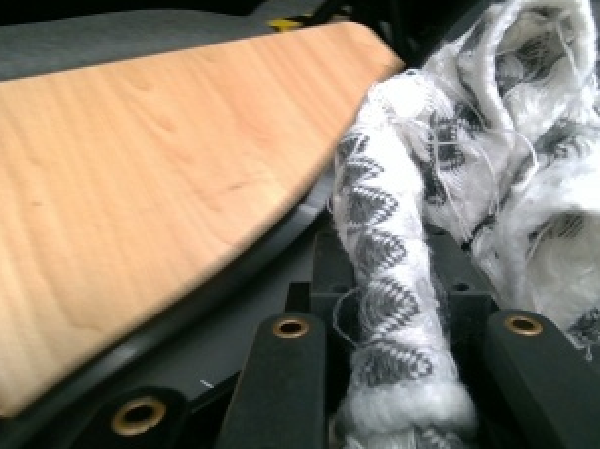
Find the distance between the spot at column 335, row 52 and the camera. Measured from the camera, the spot at column 335, row 52 is 434 millimeters away.
What is the distance between the camera and the spot at column 169, row 372? The spot at column 169, row 372 appears at a camera distance of 254 millimeters.
Say whether the spot at column 165, row 366 sits closer to the lens than the spot at column 347, row 291 does. No.
What's the depth to the spot at column 329, row 54? From the viewpoint of this photo, the spot at column 329, row 54 is 431 millimeters away.
What's the spatial distance between the spot at column 347, row 291 and the spot at column 169, row 372? The vector from the spot at column 347, row 291 to the spot at column 169, row 372 has a length of 206 millimeters.
What's the camera's distance to the spot at column 147, row 74? From where the picture was taken, the spot at column 147, row 74 is about 379 millimeters away.
What depth would a depth sensor at the camera report for the spot at column 226, row 179? The spot at column 226, row 179 appears at a camera distance of 331 millimeters.
